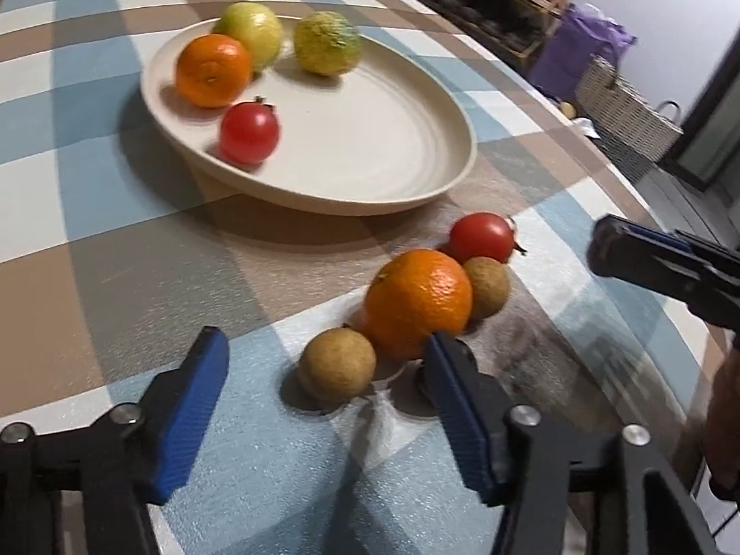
[request] How broad is the red tomato @ (250, 129)?
A: 0.016 meters
B: 0.008 meters
C: 0.005 meters
D: 0.028 meters
[reply] D
[request] The green-yellow fruit @ (326, 41) or the red tomato @ (250, 129), which one's closer?
A: the green-yellow fruit
B: the red tomato
[reply] B
[request] The red tomato @ (250, 129) and the shoe rack @ (515, 41): distance?
A: 1.648 meters
B: 6.814 meters
C: 3.351 meters
D: 13.853 meters
[reply] A
